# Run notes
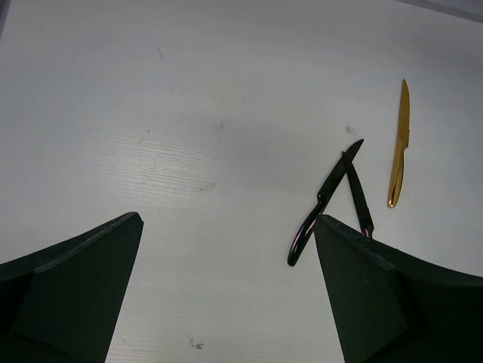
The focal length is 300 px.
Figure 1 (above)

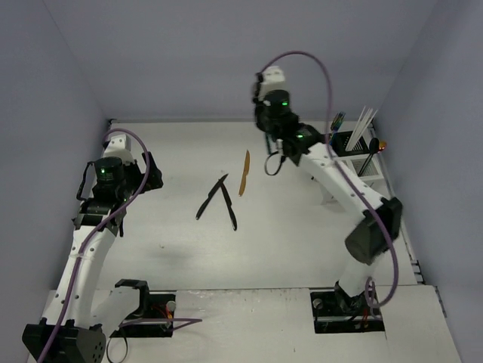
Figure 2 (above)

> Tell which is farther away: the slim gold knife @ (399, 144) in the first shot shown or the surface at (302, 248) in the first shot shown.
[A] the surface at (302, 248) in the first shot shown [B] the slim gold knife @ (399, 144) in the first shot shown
[B] the slim gold knife @ (399, 144) in the first shot shown
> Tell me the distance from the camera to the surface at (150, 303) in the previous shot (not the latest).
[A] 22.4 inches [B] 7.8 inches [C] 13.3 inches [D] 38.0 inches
[C] 13.3 inches
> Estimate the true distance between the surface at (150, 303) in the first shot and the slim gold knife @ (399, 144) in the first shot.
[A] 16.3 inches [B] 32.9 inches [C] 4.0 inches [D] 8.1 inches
[A] 16.3 inches
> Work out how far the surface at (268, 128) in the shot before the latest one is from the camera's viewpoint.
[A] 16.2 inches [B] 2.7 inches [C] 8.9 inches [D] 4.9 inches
[A] 16.2 inches
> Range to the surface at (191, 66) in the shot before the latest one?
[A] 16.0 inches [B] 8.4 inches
[A] 16.0 inches
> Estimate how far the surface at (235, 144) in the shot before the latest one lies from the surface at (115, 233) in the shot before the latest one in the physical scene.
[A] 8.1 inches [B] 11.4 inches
[B] 11.4 inches
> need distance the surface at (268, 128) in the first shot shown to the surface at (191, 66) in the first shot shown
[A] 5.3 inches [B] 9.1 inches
[A] 5.3 inches
